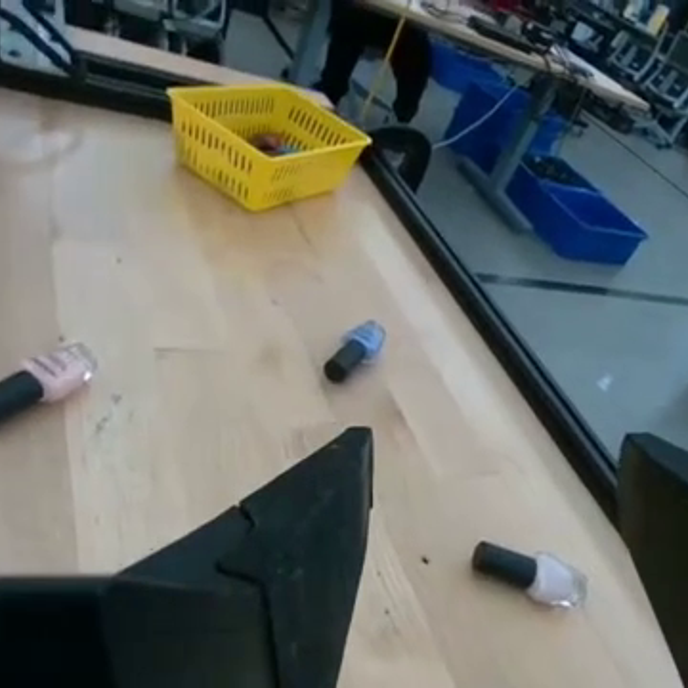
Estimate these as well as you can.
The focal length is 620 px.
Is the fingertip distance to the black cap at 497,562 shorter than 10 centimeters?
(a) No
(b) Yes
a
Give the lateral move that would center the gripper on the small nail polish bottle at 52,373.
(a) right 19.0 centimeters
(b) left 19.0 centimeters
b
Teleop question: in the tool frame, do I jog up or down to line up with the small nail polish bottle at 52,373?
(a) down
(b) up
a
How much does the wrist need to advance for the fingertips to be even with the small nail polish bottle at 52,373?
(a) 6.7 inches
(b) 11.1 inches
a
